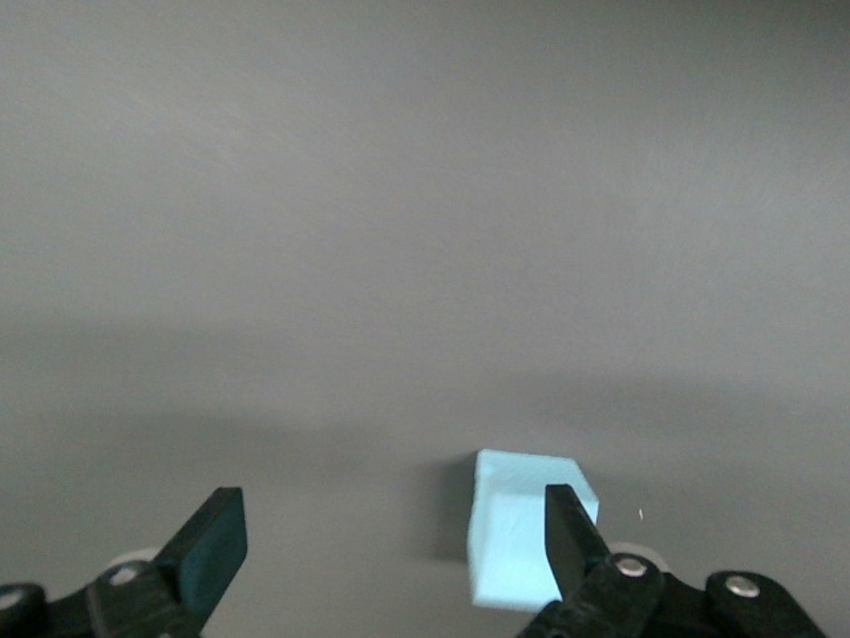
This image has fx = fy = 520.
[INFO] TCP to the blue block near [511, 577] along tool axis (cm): 8.9
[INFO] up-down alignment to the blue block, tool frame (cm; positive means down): 7.4
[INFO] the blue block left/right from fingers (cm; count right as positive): 5.2
